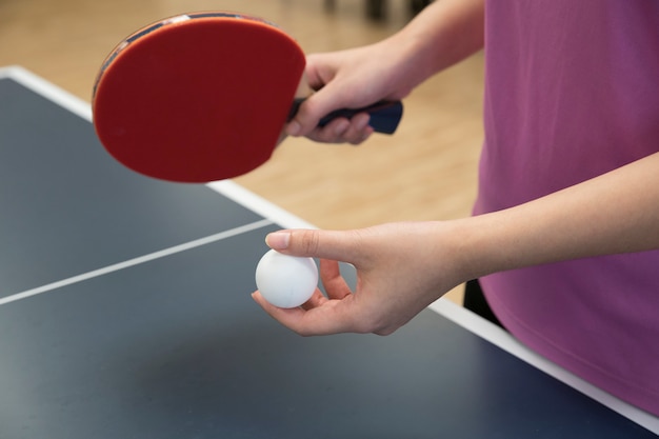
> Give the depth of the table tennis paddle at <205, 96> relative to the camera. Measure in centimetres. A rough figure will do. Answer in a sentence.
In camera coordinates, the table tennis paddle at <205, 96> has a depth of 109 centimetres.
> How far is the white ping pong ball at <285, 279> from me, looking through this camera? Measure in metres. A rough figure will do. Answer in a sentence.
The camera sees the white ping pong ball at <285, 279> at a depth of 0.95 metres.
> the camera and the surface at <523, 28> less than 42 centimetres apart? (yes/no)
No.
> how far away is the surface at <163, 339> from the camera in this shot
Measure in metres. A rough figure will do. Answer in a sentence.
Relative to the camera, the surface at <163, 339> sits at a depth of 1.09 metres.
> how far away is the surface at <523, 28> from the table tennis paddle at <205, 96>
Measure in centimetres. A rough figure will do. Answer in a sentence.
The distance from the table tennis paddle at <205, 96> to the surface at <523, 28> is 24 centimetres.
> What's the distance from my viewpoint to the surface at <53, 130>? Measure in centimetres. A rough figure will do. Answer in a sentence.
The surface at <53, 130> sits 158 centimetres from the camera.
